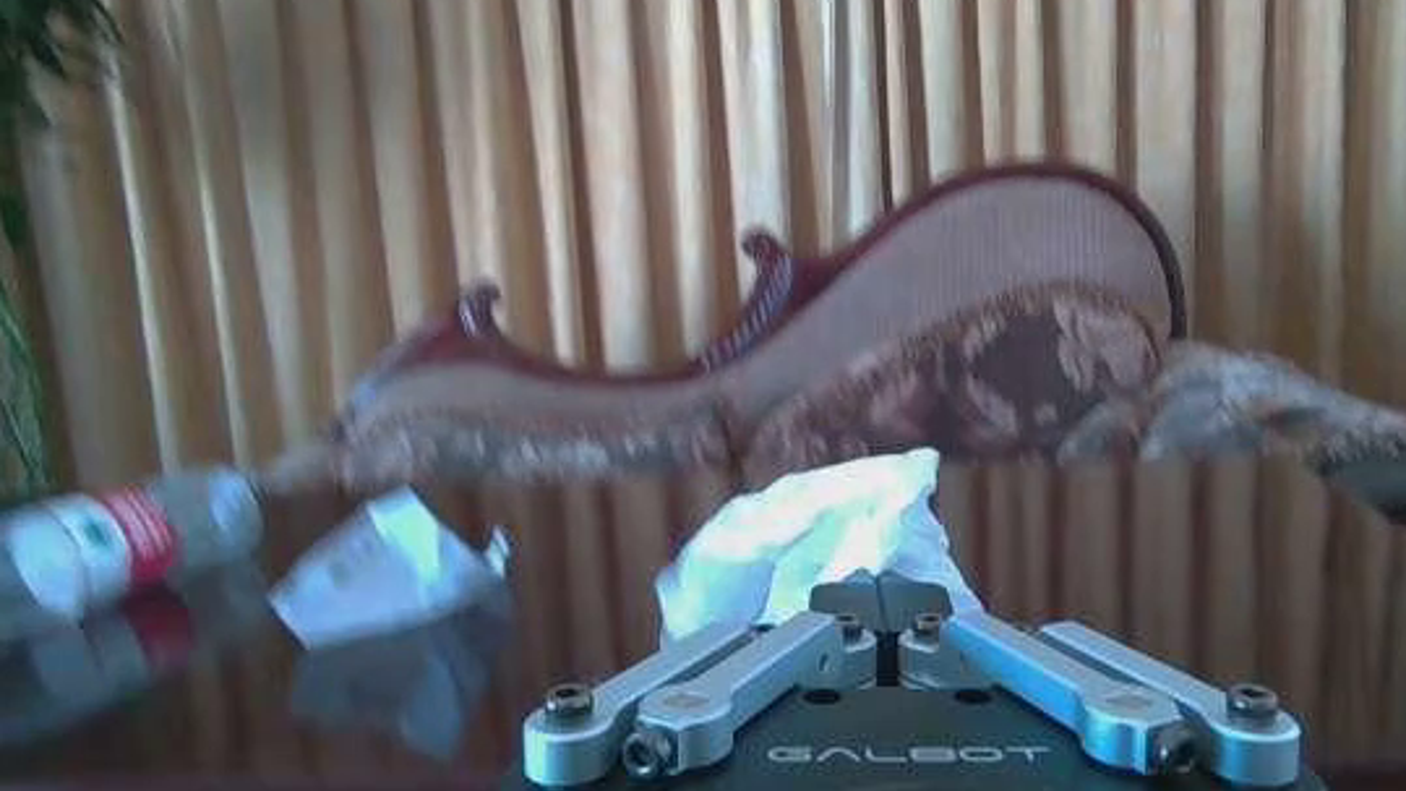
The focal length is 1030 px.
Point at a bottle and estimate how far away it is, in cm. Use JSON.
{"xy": [79, 552], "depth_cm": 58.3}
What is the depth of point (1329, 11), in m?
2.415
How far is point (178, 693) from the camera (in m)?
0.491
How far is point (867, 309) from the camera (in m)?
1.956
